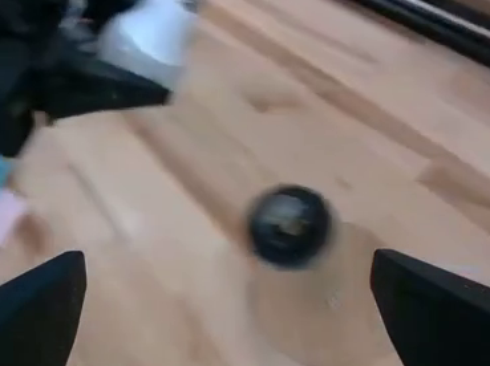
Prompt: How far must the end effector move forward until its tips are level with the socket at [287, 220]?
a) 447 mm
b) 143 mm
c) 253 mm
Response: b

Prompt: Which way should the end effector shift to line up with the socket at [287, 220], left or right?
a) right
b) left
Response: a

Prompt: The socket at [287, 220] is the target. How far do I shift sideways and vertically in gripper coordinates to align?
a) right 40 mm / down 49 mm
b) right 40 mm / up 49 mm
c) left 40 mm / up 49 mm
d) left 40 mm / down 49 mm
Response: a

